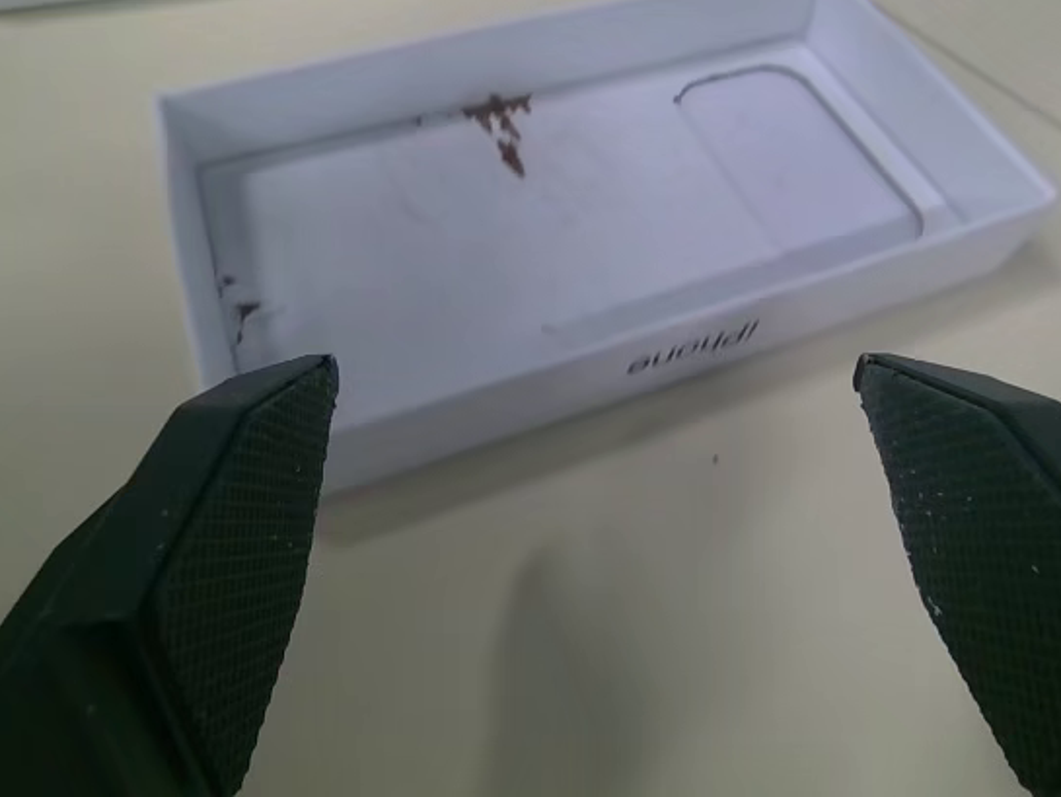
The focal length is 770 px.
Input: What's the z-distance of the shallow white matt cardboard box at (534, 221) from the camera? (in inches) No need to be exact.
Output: 9 in
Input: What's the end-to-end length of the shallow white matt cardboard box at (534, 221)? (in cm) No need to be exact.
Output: 22 cm
